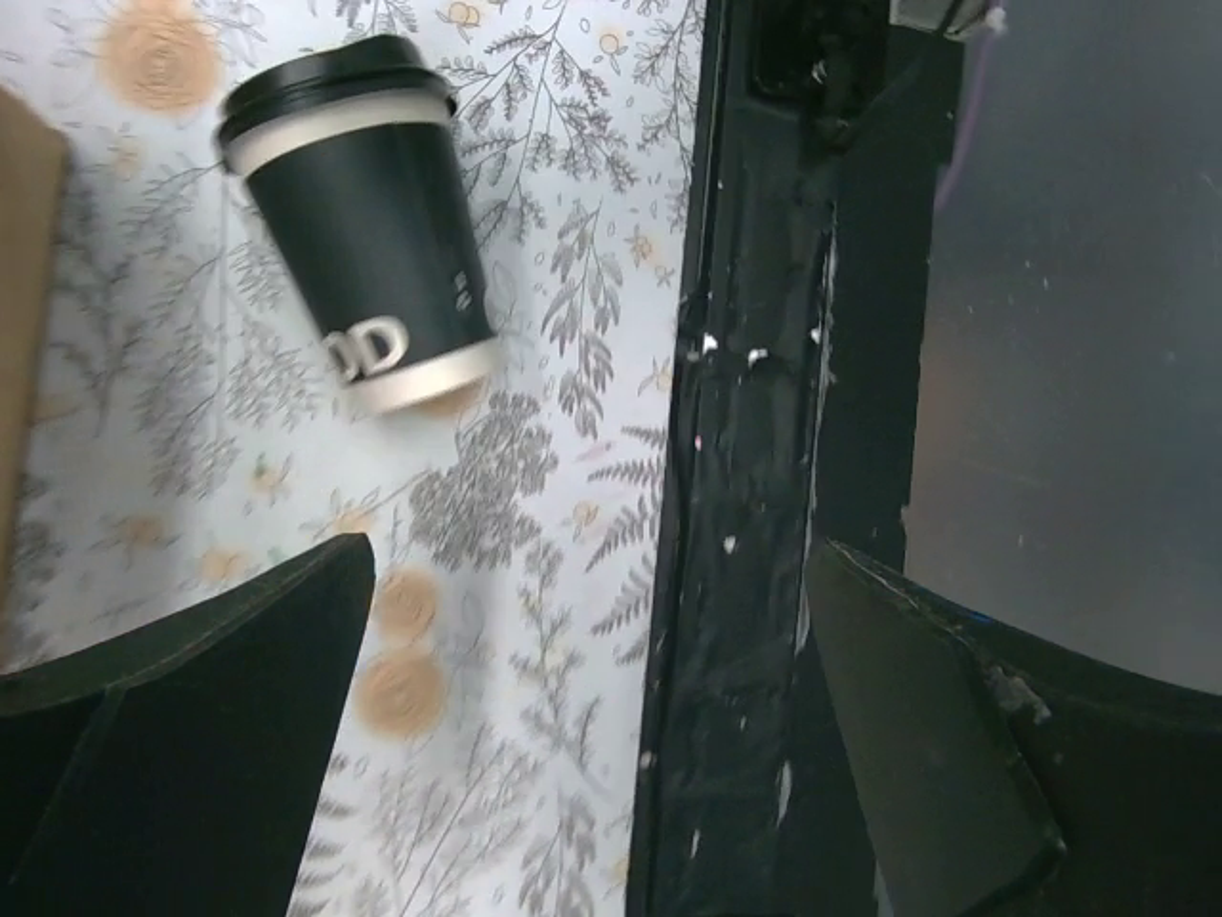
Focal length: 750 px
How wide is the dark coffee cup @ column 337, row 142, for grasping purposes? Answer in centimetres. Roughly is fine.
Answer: approx. 7 cm
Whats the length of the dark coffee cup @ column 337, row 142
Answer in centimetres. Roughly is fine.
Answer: approx. 12 cm
